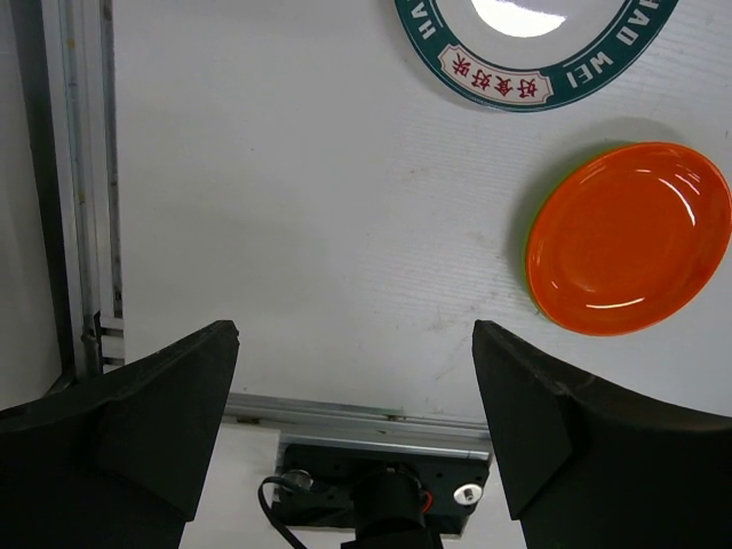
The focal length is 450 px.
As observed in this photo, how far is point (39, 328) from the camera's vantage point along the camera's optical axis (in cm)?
37.9

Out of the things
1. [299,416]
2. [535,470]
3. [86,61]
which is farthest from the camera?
[299,416]

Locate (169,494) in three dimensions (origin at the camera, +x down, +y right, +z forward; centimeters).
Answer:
(4.8, -4.5, 10.0)

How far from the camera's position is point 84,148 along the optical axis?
317 millimetres

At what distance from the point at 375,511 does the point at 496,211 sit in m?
0.264

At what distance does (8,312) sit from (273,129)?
24.9 cm

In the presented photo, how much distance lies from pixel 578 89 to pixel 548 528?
0.277 m

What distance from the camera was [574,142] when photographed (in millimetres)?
312

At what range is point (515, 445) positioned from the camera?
106 mm

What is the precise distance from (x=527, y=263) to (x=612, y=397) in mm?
266

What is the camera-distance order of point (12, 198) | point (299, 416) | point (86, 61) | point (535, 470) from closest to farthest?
point (535, 470) < point (86, 61) < point (12, 198) < point (299, 416)

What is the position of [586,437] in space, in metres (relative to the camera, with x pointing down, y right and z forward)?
(0.025, 0.035, 0.072)

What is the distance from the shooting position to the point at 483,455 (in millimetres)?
434

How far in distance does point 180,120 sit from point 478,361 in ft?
0.831

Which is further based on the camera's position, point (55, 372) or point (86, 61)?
point (55, 372)

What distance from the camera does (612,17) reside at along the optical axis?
0.900ft

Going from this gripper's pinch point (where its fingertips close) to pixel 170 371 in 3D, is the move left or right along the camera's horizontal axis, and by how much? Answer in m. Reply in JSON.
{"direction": "left", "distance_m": 0.039}

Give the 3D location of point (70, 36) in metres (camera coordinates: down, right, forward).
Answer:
(-0.158, -0.193, 0.286)

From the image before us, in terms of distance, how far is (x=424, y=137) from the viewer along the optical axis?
30.5 centimetres

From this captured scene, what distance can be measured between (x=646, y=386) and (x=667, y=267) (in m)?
0.128

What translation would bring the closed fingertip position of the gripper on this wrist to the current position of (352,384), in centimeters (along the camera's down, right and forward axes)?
(7.4, -0.8, 23.8)

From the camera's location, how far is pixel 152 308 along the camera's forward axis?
346 millimetres

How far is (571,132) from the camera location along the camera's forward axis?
309mm

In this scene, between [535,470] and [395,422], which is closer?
[535,470]

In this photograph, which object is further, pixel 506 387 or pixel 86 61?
pixel 86 61

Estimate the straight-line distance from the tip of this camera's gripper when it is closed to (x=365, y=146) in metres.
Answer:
0.189

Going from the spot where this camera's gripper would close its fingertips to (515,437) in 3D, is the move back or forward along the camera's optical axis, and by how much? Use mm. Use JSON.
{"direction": "back", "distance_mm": 43}
